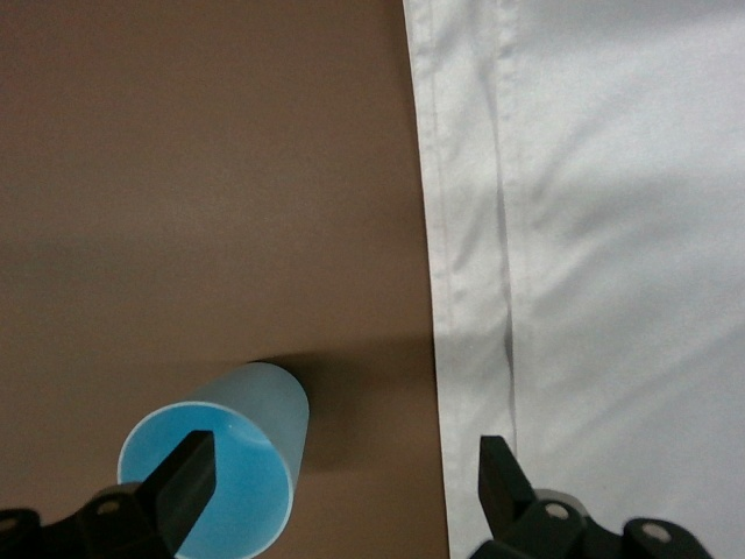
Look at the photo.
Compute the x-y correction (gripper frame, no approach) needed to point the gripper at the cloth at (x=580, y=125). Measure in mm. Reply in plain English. In the gripper's own frame, pointing the fingers straight at the cloth at (x=580, y=125) calls for a shift of 116 mm right and 138 mm up.
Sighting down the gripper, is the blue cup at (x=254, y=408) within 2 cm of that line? No.
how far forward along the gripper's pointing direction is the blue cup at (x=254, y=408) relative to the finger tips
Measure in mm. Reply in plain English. In the pointing direction, the distance still to close between the jaws and the blue cup at (x=254, y=408) is 35 mm.
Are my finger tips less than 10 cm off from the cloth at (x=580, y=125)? No.
